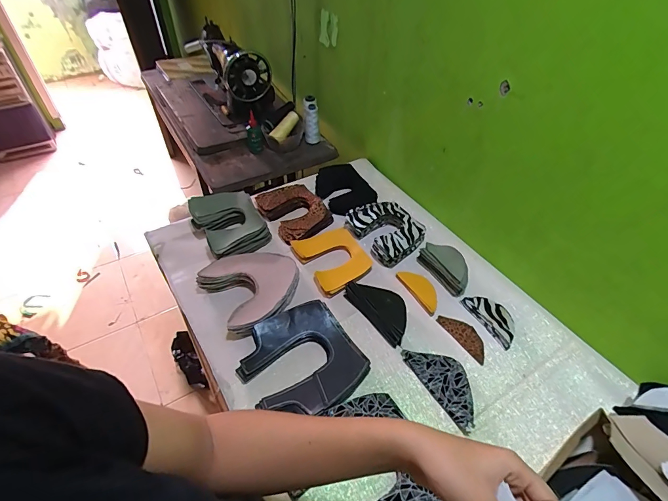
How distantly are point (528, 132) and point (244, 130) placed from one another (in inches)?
31.28

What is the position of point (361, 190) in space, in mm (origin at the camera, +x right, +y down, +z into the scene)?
(69, -152, 938)

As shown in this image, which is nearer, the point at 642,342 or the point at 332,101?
the point at 642,342

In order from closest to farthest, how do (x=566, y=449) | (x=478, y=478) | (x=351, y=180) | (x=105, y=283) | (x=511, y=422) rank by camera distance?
(x=478, y=478) < (x=566, y=449) < (x=511, y=422) < (x=351, y=180) < (x=105, y=283)

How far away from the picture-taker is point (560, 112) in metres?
0.569

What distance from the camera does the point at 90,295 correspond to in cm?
172.0

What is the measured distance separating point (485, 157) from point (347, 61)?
0.515 meters

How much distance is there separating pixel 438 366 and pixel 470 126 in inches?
18.62

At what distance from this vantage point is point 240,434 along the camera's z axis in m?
0.338

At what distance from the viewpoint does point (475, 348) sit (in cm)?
66.0

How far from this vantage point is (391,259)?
782mm

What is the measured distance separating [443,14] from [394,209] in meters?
0.397

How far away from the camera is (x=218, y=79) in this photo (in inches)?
54.04

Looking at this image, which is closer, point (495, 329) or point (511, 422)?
point (511, 422)

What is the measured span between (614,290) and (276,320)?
1.864ft

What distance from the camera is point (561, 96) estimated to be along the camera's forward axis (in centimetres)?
56.2

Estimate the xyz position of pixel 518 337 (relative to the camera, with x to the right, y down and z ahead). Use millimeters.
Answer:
(340, 160, 681)

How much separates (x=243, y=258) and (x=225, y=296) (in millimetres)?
84

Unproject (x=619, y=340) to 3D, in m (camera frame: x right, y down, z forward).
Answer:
(0.484, 0.153, 0.628)

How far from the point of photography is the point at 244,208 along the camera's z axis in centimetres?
83.5

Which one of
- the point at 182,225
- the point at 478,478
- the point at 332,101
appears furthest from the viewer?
the point at 332,101

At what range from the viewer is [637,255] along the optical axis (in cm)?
55.4

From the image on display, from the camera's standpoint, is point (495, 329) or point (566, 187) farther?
point (495, 329)
